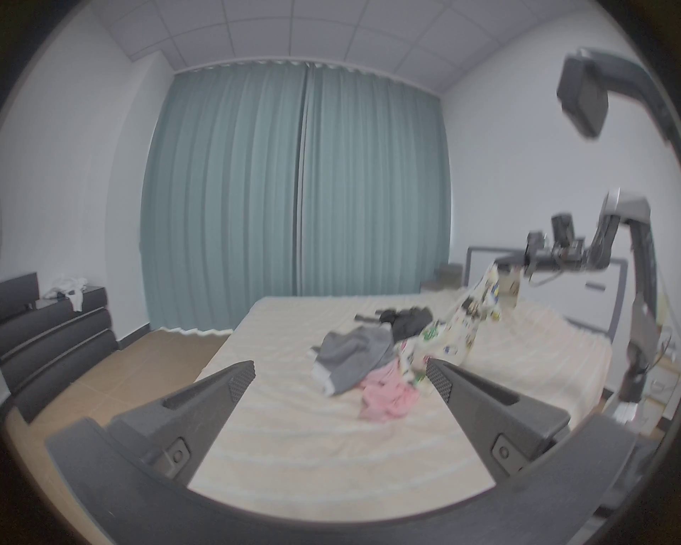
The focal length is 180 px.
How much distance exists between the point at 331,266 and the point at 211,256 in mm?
1086

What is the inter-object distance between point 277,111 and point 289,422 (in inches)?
85.40

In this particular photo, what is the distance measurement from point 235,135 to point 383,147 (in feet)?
4.703

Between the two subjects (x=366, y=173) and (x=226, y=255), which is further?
(x=366, y=173)

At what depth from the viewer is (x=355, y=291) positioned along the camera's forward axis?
5.713 feet

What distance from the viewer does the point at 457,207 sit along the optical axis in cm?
182.3

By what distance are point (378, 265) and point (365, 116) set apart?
1574mm

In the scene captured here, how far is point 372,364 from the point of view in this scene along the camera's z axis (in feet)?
1.506

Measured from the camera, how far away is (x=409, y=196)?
1.759 m

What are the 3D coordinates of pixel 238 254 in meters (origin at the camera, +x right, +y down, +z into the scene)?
(-0.864, -0.151, 1.465)

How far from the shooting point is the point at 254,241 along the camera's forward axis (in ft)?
4.844

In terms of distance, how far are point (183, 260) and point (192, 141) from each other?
44.51 inches

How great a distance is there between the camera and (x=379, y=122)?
1582mm

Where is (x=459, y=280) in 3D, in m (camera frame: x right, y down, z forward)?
(1.302, 0.091, 1.769)

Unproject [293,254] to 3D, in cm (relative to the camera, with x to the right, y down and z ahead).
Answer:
(-39.2, -15.2, 157.0)

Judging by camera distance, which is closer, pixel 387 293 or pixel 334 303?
pixel 334 303

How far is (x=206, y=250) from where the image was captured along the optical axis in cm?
139.6

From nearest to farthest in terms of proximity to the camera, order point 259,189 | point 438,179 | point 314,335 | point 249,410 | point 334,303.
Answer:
point 249,410 < point 314,335 < point 334,303 < point 259,189 < point 438,179

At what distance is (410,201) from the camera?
1766 mm

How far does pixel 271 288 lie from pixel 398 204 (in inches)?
57.37

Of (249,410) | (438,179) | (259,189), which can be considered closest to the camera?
(249,410)

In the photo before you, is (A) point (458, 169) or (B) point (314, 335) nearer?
(B) point (314, 335)

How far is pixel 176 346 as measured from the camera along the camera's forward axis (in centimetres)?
118.4
